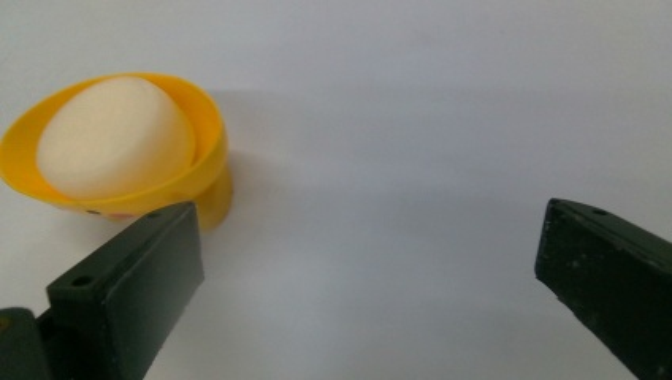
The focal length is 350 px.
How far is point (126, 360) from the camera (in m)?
0.062
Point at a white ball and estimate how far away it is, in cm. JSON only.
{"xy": [114, 148], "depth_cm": 14.6}
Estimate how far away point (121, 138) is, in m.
0.147
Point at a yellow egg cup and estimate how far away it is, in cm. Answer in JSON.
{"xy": [202, 186], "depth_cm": 15.3}
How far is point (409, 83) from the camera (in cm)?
21.0
